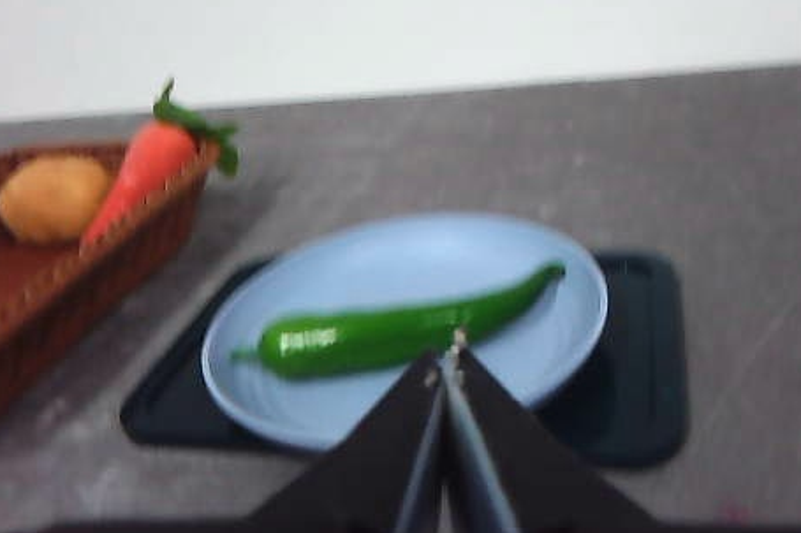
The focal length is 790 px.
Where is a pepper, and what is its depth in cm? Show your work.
Location: (344, 342)
Endpoints: (260, 358), (534, 301)
Size in the image = √((534 - 260)² + (358 - 301)²) = 280 px
Actual size ≈ 13.9 cm
Distance = focal length · actual size / size in the image = 790 · 13.9 / 280 = 39.2 cm
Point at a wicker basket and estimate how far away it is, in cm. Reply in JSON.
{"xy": [6, 313], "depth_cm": 38.1}
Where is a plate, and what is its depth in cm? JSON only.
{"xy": [425, 257], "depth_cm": 47.1}
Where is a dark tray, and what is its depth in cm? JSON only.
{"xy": [617, 412], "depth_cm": 34.7}
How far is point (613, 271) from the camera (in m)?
0.448
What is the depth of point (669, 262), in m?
0.440
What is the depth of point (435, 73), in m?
0.785
